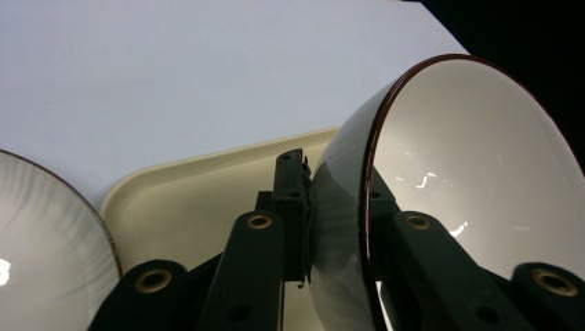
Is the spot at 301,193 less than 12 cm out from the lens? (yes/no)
Yes
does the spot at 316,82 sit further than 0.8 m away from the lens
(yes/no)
No
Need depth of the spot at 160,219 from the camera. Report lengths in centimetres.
18.0 cm, roughly.
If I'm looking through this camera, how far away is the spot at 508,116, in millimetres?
Maybe 148 mm.
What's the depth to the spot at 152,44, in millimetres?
About 257 mm.
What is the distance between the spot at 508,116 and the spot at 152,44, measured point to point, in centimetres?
Approximately 26.5 cm.
